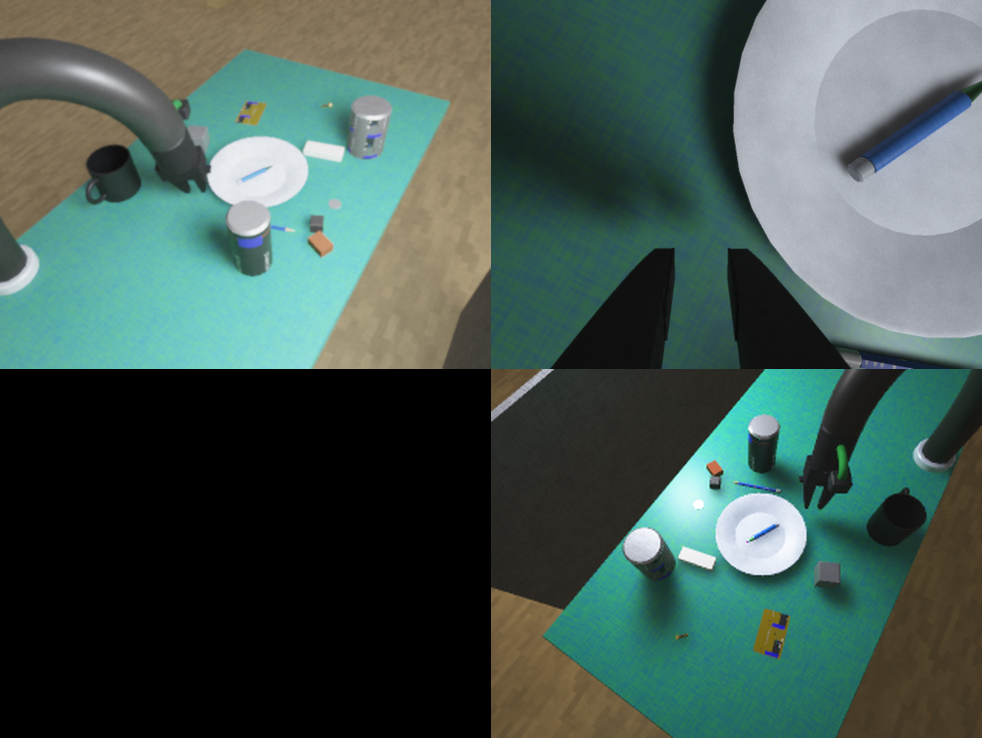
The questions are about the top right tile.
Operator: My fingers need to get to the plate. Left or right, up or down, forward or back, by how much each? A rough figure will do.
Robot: Right by 7 cm, then up by 6 cm, then forward by 4 cm
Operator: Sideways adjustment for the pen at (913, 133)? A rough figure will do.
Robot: Right by 10 cm
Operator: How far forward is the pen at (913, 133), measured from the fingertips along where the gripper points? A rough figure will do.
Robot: 3 cm
